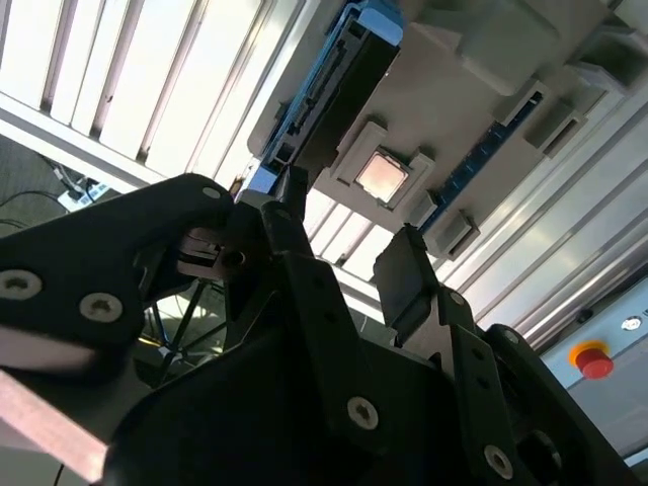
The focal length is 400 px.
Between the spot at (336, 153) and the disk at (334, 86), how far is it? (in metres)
around 0.027 m
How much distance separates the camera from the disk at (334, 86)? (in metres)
around 0.157 m
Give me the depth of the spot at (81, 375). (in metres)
around 0.061 m
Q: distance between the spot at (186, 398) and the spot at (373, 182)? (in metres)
around 0.281 m
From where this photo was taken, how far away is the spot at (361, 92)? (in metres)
around 0.157 m
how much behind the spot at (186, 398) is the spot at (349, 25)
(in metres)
around 0.085 m
